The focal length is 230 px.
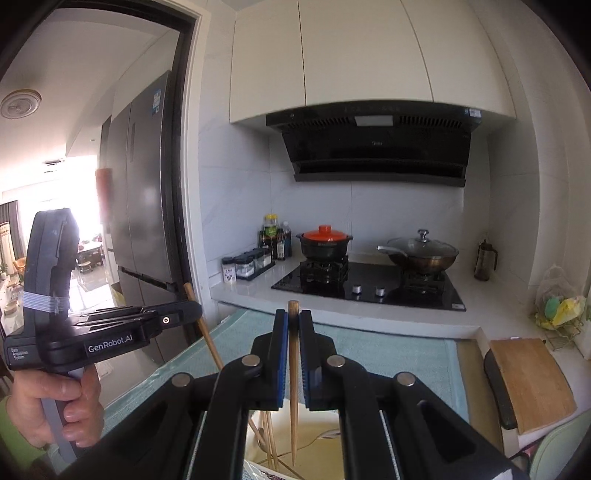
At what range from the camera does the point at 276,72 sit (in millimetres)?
748

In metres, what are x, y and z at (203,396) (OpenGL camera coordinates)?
(-0.031, -0.050, -0.065)

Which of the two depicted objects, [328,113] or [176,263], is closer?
[328,113]

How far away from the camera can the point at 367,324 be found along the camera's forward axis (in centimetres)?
65.8

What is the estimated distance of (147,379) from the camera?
0.45 meters

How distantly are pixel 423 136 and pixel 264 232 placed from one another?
93.0 cm

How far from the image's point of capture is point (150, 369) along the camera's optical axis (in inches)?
53.45

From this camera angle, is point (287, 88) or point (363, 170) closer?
point (287, 88)

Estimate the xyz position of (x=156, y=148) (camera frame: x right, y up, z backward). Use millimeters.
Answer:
(-604, 476, -800)

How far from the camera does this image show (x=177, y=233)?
82.4cm

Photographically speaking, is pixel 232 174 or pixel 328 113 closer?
pixel 328 113

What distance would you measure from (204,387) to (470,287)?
3.490 ft

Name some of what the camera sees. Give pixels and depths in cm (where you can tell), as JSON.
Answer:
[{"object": "wooden cutting board", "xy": [528, 380]}, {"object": "upright chopstick", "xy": [293, 399]}, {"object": "fridge", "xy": [140, 207], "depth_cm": 94.8}]

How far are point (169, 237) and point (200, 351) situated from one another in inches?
19.74

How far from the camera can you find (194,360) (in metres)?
0.56

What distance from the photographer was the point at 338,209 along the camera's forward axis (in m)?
1.19

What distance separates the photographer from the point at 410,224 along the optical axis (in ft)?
3.43

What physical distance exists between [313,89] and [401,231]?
0.80m
